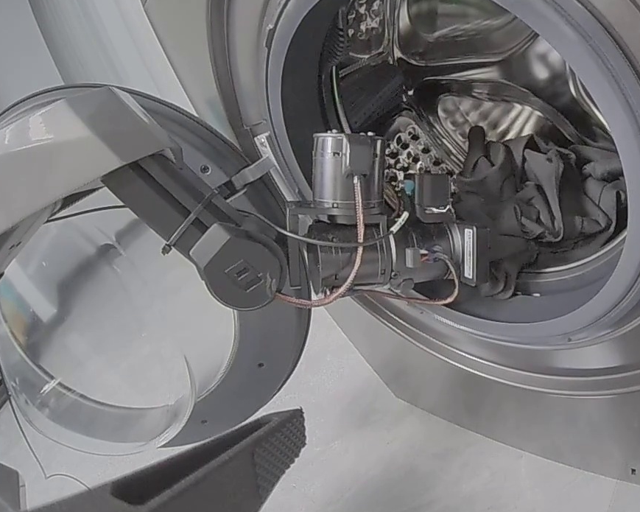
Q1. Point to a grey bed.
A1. I can't spot any grey bed.

